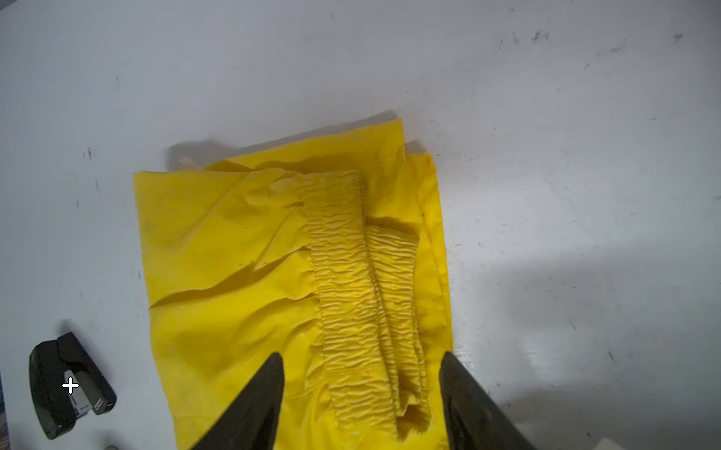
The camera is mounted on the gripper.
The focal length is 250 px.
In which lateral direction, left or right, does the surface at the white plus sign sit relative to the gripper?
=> left
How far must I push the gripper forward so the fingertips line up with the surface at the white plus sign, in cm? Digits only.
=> 12.2
